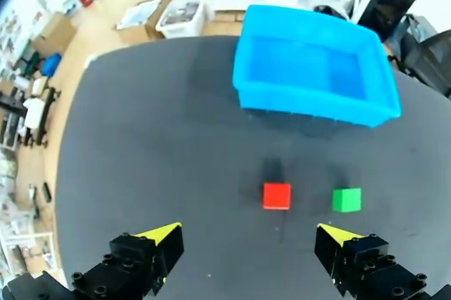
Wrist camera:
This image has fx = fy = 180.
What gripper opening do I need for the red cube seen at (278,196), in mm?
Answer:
34 millimeters
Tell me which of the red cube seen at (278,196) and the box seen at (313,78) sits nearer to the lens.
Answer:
the red cube
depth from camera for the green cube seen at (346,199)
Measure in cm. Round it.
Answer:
21 centimeters
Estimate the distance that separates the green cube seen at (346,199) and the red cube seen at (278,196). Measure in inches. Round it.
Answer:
4 inches
